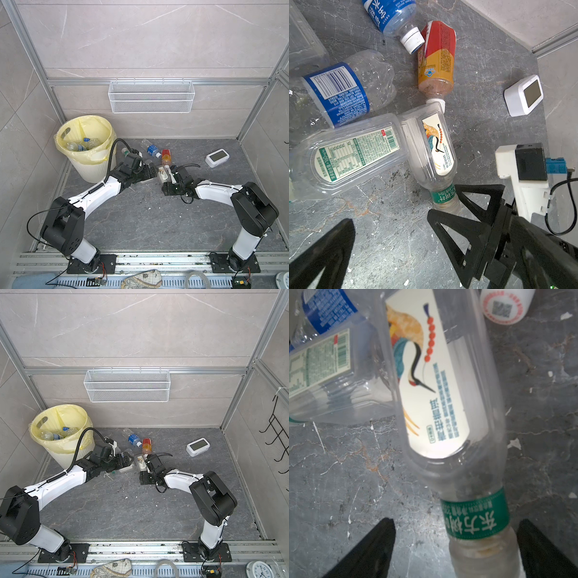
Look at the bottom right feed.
the crane-label bottle located at (442,371) distance along gripper axis (meters):
0.015
the crane-label bottle located at (442,371) sideways distance from gripper (meters; positive means right):
-0.005
